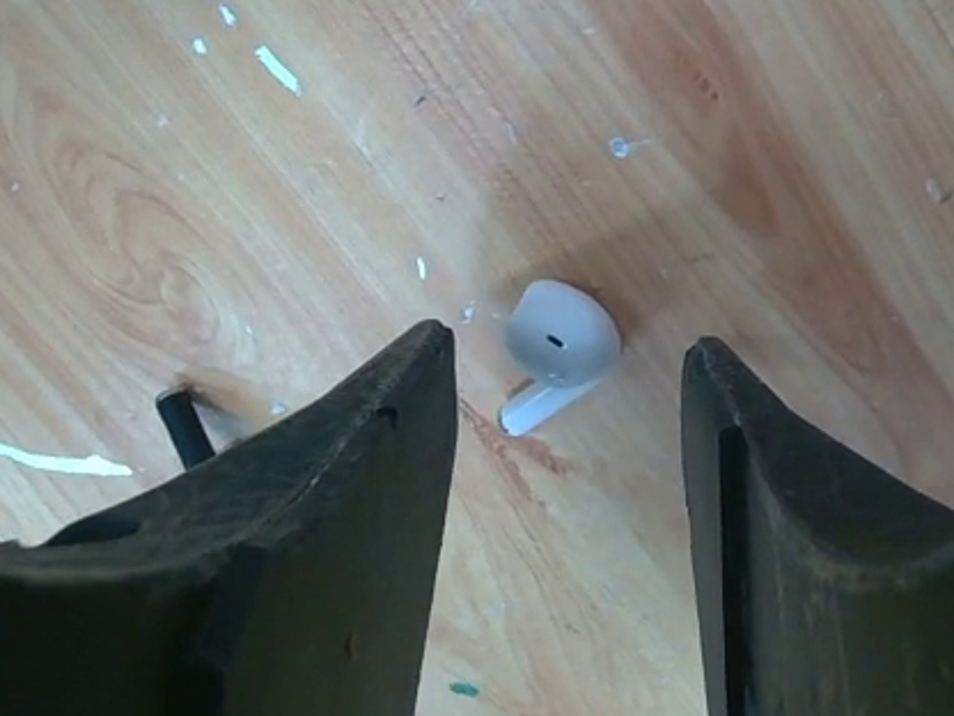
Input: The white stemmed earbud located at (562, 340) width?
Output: 0.7 in
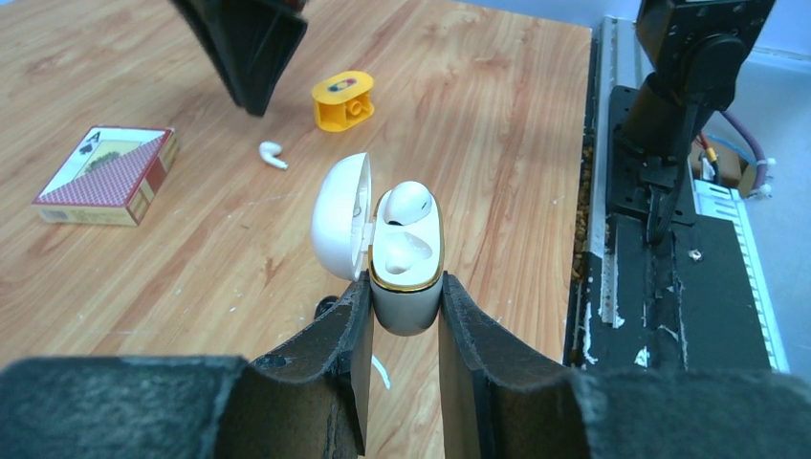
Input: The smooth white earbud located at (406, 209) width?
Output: 0.6 in
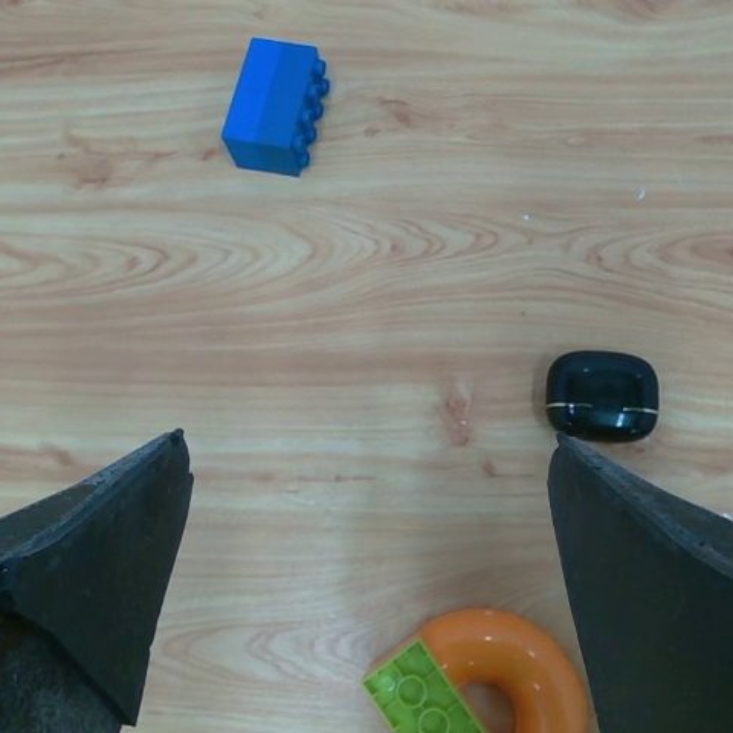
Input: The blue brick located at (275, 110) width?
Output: 1.8 in
